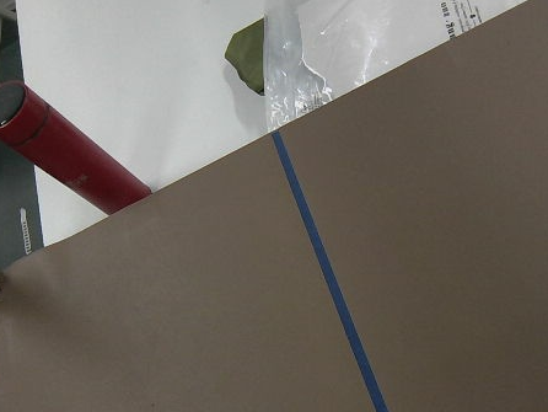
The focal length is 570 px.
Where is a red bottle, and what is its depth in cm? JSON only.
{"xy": [57, 145], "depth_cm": 63.9}
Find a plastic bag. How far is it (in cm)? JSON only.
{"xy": [290, 42], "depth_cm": 76.3}
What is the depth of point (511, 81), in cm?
58.0
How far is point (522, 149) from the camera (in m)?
0.55
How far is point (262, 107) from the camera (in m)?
0.80
